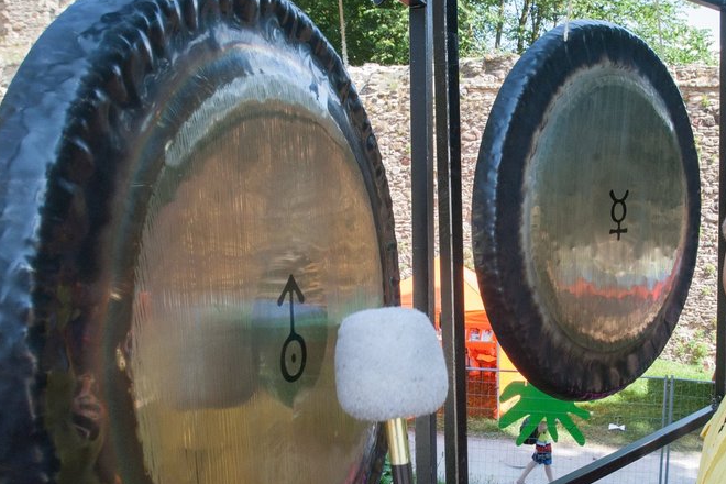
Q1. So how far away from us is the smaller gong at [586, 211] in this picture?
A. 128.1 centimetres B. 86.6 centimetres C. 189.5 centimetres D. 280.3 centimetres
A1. C

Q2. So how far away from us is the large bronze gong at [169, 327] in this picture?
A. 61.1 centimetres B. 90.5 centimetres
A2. B

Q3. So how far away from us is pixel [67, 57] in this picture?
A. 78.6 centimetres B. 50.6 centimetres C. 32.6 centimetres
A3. A

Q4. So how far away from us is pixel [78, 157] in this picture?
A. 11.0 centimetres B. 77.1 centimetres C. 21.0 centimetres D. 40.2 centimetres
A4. B

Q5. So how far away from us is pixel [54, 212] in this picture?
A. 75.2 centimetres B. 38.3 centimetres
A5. A

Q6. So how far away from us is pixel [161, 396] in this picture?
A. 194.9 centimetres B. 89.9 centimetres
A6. B

